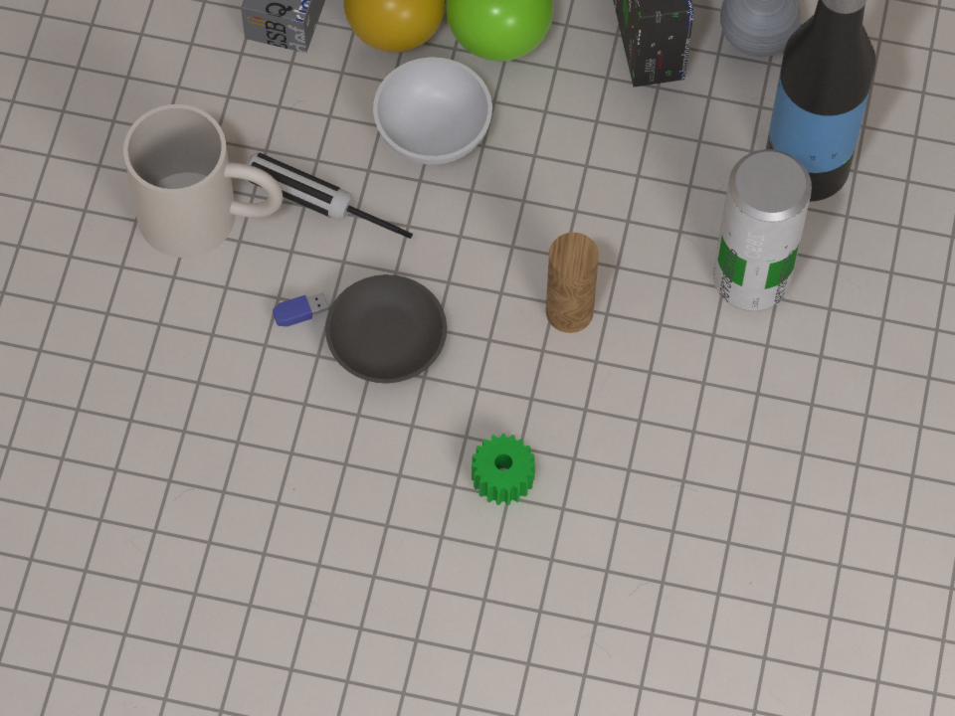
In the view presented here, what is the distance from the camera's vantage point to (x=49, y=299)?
6.356 feet

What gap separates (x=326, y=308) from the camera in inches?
75.93

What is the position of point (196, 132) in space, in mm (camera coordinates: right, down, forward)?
(-189, -152, 1924)

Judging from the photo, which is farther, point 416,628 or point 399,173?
point 399,173

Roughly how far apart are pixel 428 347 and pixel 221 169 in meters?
0.18

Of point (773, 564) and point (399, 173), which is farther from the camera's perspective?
point (399, 173)

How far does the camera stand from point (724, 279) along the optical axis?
75.33 inches

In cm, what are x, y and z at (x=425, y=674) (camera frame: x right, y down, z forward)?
(-3.3, 20.2, 182.1)

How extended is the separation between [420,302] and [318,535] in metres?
0.18

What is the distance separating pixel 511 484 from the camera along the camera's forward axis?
1854mm

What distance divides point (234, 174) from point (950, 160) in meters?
0.50

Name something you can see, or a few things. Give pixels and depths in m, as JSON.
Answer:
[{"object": "screwdriver", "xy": [314, 192], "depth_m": 1.950}, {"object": "cylinder", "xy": [571, 281], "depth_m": 1.861}]

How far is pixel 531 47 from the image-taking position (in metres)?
1.99

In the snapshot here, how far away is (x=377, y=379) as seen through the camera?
6.214 ft

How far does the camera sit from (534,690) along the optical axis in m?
1.82

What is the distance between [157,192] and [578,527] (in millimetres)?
352

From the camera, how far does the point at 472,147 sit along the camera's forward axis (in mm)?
1959
